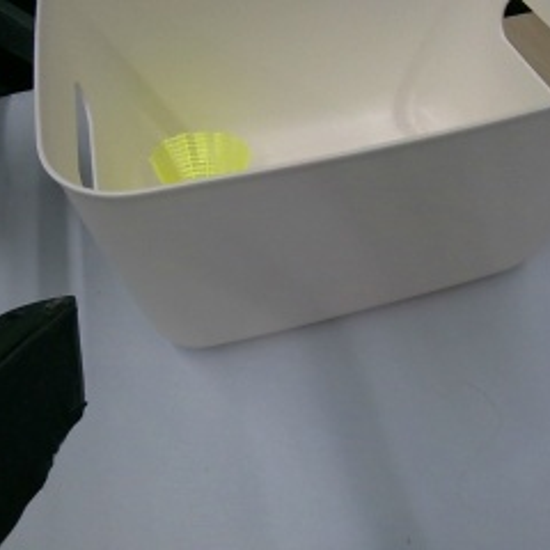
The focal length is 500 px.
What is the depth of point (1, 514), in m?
0.065
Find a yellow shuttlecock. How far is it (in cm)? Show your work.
Pixel: (200, 156)
Opposite edges: (150, 162), (247, 147)
Apparent size = sqrt((247 - 150)**2 + (162 - 147)**2) = 98 px
Actual size ~ 6.1 cm
Depth = focal length * actual size / apparent size = 500 * 6.1 / 98 = 31.1 cm
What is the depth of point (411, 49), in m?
0.360
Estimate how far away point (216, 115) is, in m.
0.359
